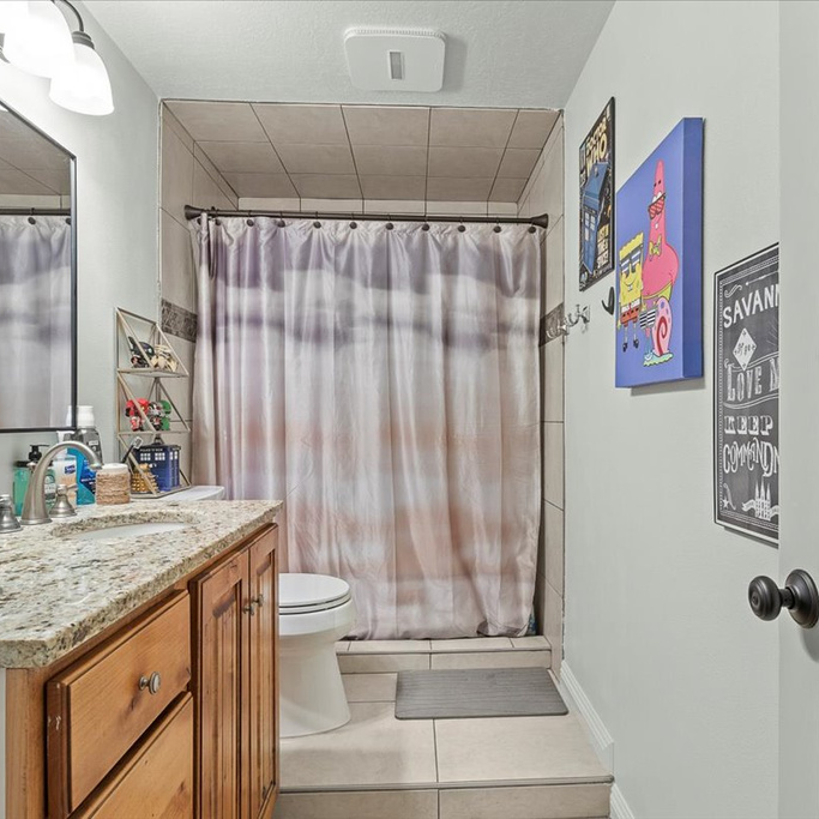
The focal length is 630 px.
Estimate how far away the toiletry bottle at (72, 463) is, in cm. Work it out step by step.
Endpoints: (70, 430), (79, 505)
Actual size ≈ 20.5 cm
Size in pixels = √((79 - 70)² + (505 - 430)²) = 76 px
Depth = focal length · actual size / size in pixels = 630 · 20.5 / 76 = 169.9 cm
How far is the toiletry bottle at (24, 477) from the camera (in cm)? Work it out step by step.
Endpoints: (47, 444), (47, 508)
Actual size ≈ 15.2 cm
Size in pixels = 508 - 444 = 64 px
Depth = focal length · actual size / size in pixels = 630 · 15.2 / 64 = 149.6 cm
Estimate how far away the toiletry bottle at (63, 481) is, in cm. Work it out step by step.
Endpoints: (67, 449), (68, 501)
Actual size ≈ 12.7 cm
Size in pixels = √((68 - 67)² + (501 - 449)²) = 52 px
Depth = focal length · actual size / size in pixels = 630 · 12.7 / 52 = 153.9 cm
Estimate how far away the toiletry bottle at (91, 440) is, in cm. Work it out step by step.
Endpoints: (81, 405), (91, 503)
Actual size ≈ 27.2 cm
Size in pixels = √((91 - 81)² + (503 - 405)²) = 99 px
Depth = focal length · actual size / size in pixels = 630 · 27.2 / 99 = 173.1 cm
